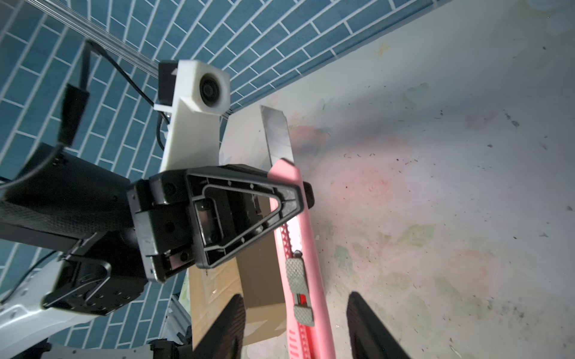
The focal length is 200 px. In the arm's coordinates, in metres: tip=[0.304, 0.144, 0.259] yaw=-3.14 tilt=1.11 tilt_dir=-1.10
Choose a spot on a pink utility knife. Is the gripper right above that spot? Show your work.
Pink utility knife: pixel (310, 338)
Spot straight below the gripper: (421, 296)
Offset right in the picture ≈ -0.022 m
Offset up in the picture ≈ -0.019 m
Picture right, in the arm's axes = (cos(yaw), sin(yaw)) = (cos(-3.14), sin(-3.14)) = (-1.000, -0.002)
Picture up, in the arm's axes = (-sin(yaw), cos(yaw)) = (0.002, -1.000)
Move = offset right · picture right + offset up · picture up = -0.022 · (-1.000, -0.002) + (-0.019) · (0.002, -1.000) = (0.022, 0.019) m
Goal = tip + move = (0.304, 0.144) + (0.022, 0.019) = (0.326, 0.163) m
Distance to move = √(0.022² + 0.019²) = 0.029 m
Lined up (within 0.02 m)? 0.029 ≥ 0.02, so no
